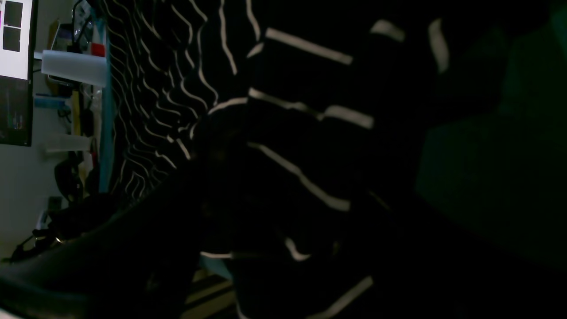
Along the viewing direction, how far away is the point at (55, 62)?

Roughly 56.6 centimeters

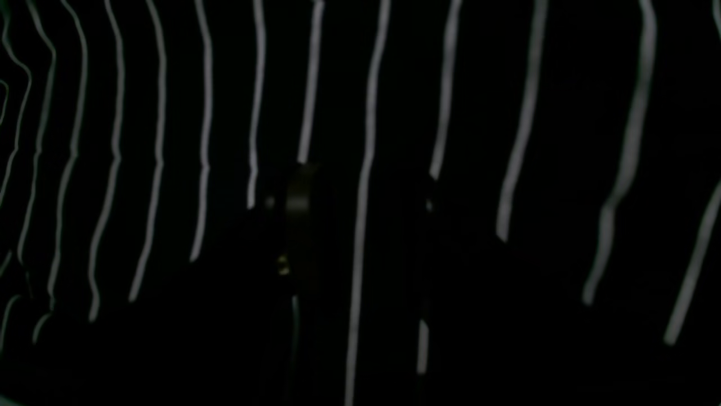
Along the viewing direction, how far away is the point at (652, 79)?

Roughly 9.0 centimeters

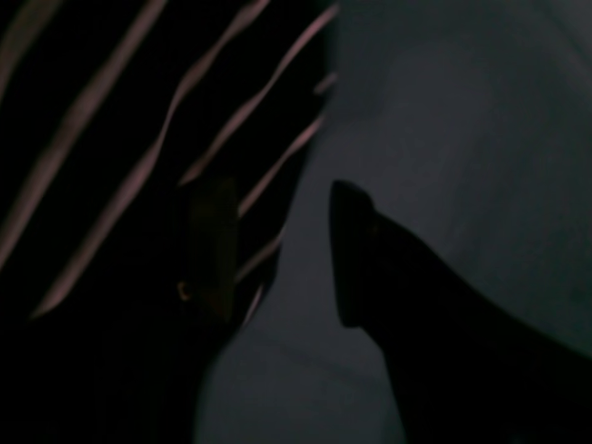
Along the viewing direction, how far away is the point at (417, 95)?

Roughly 18.4 centimeters

